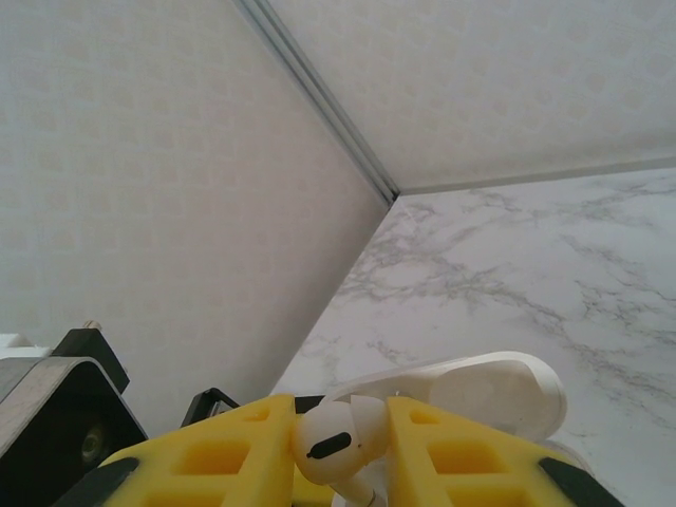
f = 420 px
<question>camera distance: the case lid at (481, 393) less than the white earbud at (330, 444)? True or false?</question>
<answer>false</answer>
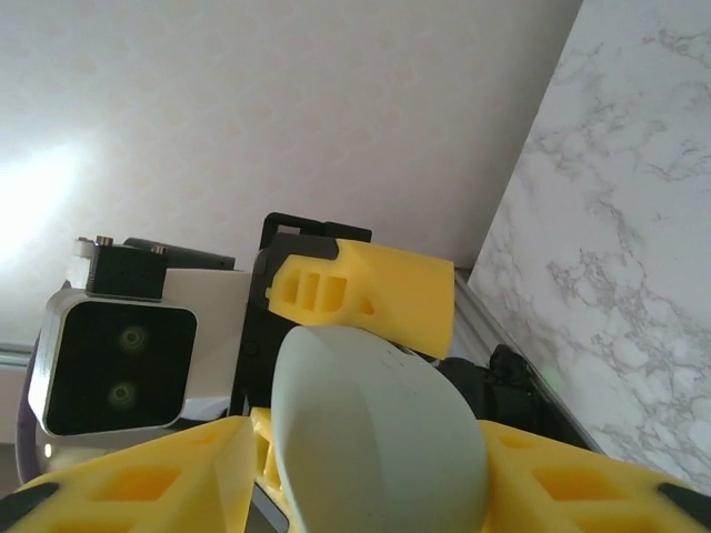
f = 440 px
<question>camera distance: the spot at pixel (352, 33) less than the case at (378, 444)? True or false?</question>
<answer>false</answer>
